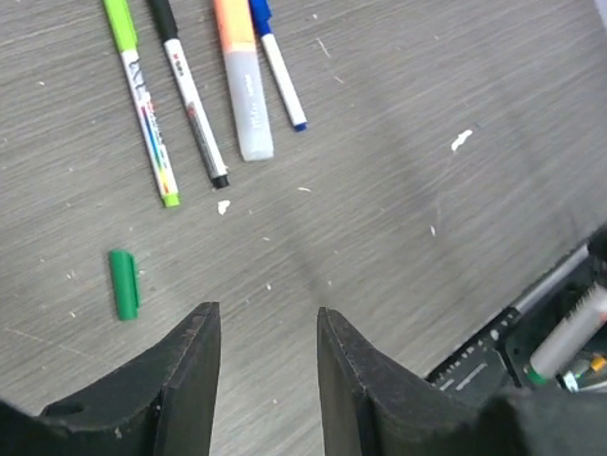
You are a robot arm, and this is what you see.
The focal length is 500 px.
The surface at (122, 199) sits 303 millimeters from the camera.
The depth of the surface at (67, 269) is 282 millimeters.
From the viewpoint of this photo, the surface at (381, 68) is 420 millimeters away.
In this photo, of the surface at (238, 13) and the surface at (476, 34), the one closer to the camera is the surface at (238, 13).
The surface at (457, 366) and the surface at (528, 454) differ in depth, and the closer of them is the surface at (528, 454).
